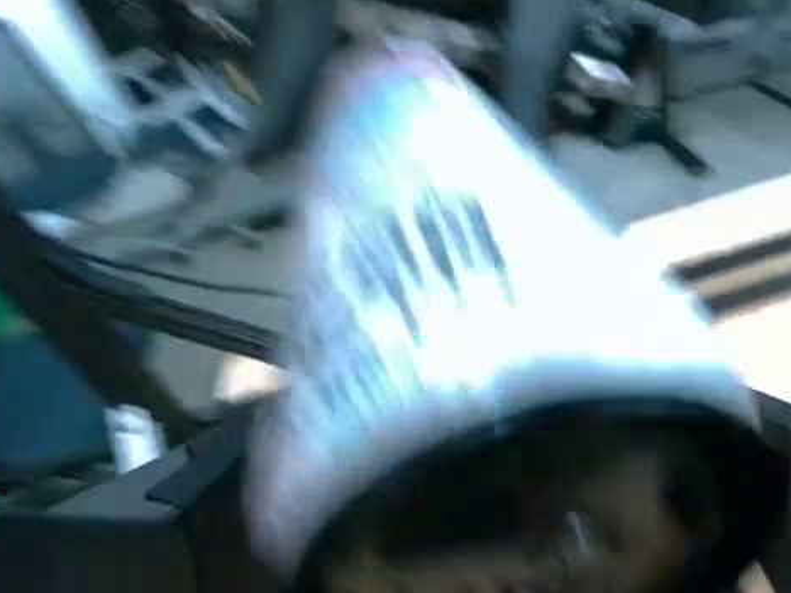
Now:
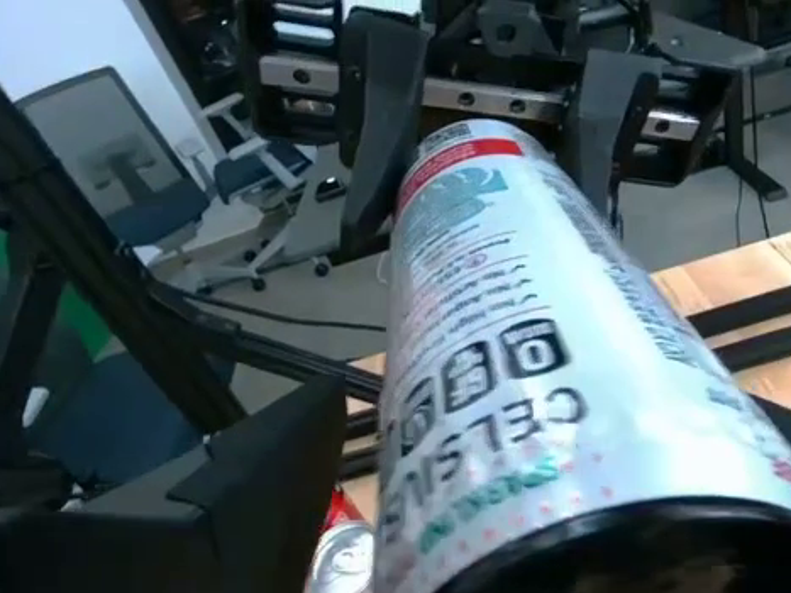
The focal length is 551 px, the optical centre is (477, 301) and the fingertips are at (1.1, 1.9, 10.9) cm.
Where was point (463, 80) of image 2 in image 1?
[385, 2]
